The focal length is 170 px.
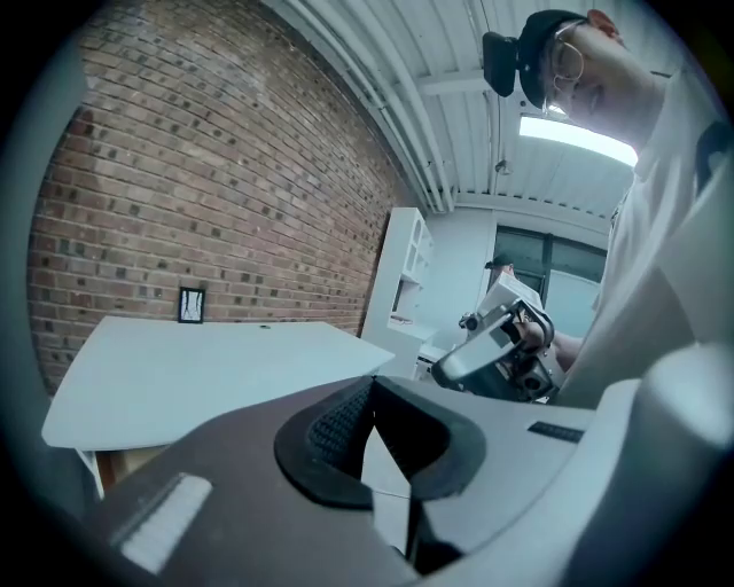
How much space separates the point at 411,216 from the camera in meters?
1.579

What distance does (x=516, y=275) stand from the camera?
7.391 ft

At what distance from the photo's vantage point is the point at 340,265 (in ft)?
4.374

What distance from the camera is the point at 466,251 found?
2.408m

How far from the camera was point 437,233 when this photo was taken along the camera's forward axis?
8.611 ft

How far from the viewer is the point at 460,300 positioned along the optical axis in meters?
2.345

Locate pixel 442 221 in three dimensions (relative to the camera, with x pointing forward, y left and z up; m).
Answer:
(2.619, -1.186, 1.153)

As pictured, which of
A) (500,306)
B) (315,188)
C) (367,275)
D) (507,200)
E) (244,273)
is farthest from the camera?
(507,200)

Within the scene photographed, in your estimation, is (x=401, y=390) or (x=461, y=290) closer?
(x=401, y=390)

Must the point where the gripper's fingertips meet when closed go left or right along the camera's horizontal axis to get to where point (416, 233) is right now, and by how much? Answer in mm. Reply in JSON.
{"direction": "right", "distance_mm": 479}

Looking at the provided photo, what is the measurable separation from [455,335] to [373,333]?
140.0 cm

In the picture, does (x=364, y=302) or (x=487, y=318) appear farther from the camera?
(x=364, y=302)

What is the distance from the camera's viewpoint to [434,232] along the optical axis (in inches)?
104.33

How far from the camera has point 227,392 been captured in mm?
328

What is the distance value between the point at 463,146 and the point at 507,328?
245.4 centimetres

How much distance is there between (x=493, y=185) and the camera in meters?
1.964

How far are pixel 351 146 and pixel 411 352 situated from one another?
1754 mm

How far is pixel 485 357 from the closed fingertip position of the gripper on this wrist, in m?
0.101

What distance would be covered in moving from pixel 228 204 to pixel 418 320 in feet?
8.204

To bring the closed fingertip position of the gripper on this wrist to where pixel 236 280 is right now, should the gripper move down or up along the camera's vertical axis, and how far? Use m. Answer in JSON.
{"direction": "up", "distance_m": 0.109}

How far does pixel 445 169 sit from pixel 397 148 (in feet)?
3.023

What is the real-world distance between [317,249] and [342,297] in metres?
0.486

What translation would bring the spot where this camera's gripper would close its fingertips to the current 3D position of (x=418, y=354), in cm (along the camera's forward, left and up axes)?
(127.8, -39.8, -48.3)

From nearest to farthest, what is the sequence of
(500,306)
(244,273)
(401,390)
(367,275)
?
(401,390), (500,306), (244,273), (367,275)

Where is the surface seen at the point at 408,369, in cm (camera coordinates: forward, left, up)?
(140.4, -33.6, -67.8)

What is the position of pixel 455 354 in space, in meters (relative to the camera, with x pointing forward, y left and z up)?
(0.141, -0.077, -0.057)

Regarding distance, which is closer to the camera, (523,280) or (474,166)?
(474,166)
